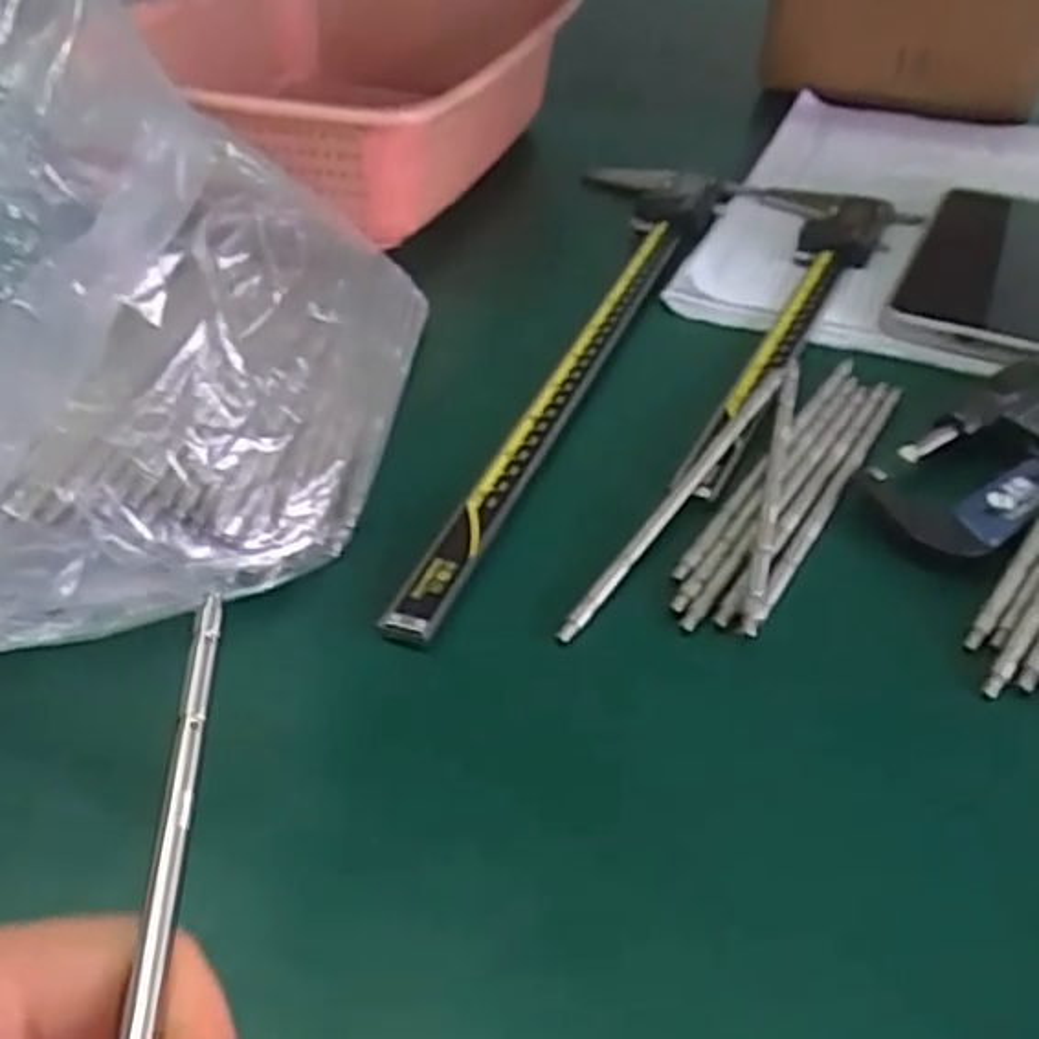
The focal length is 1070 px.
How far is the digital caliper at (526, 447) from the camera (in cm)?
44.7
